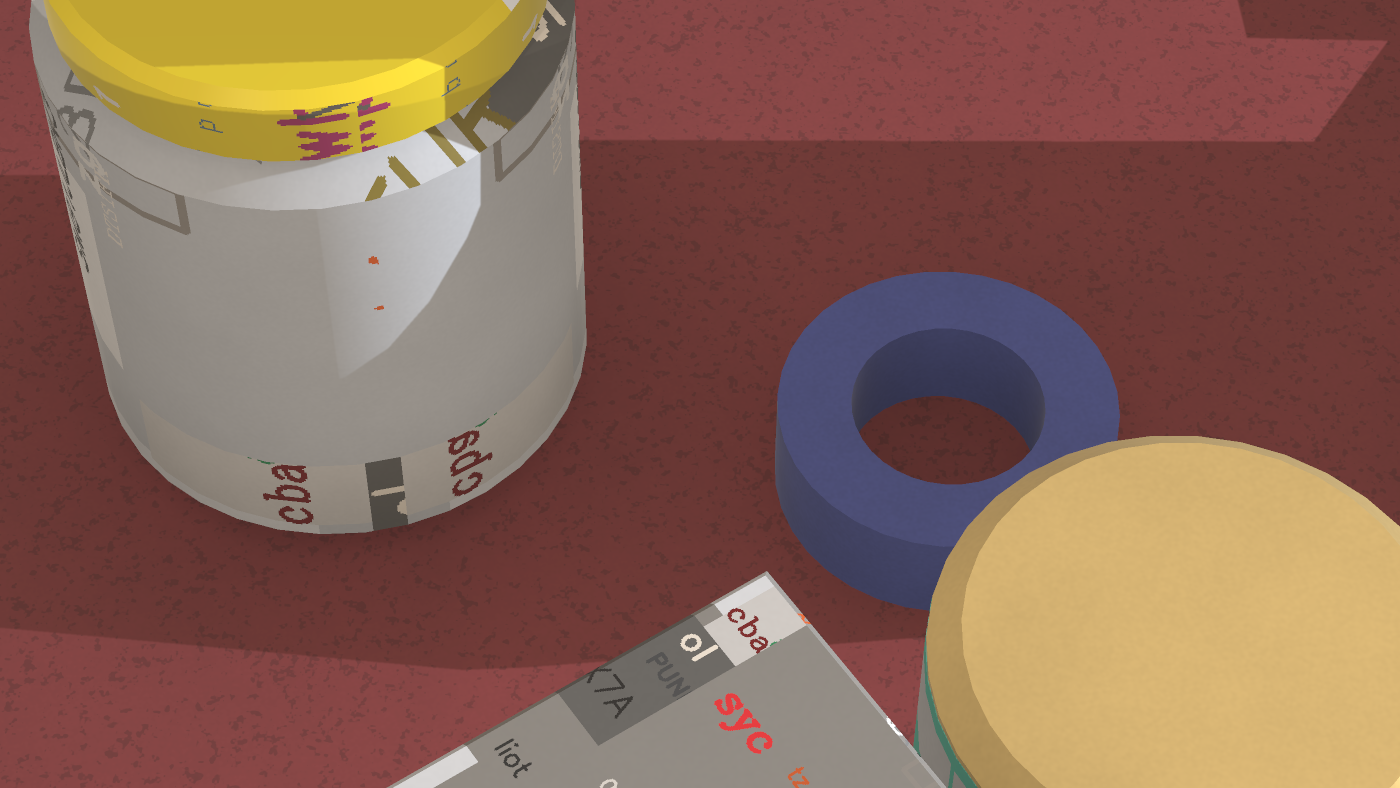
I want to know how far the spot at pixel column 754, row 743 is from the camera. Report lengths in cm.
35.6 centimeters
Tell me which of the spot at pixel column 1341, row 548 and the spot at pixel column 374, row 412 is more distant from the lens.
The spot at pixel column 374, row 412
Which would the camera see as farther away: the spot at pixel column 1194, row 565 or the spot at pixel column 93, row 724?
The spot at pixel column 93, row 724
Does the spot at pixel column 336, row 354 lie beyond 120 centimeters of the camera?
No
